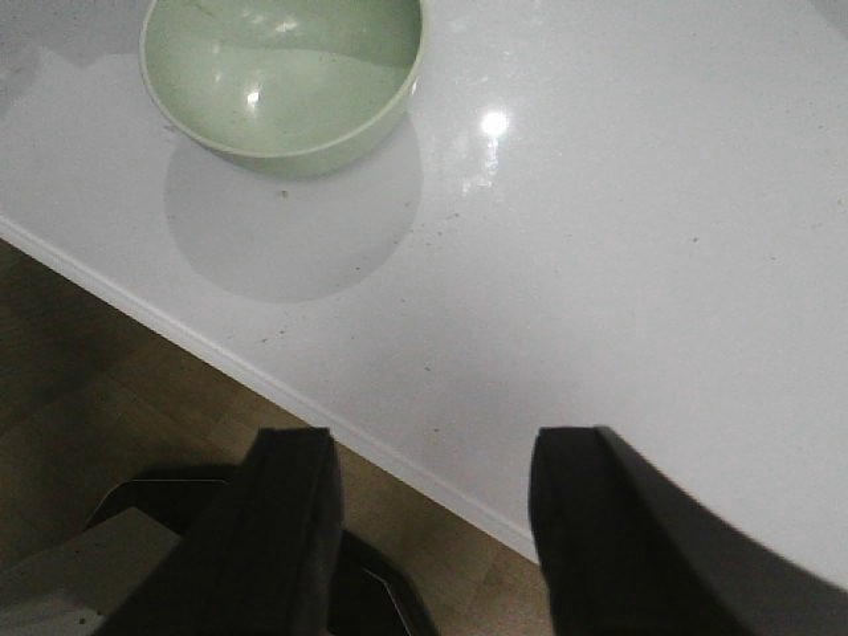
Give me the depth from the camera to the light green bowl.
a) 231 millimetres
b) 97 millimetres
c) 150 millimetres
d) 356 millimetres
d

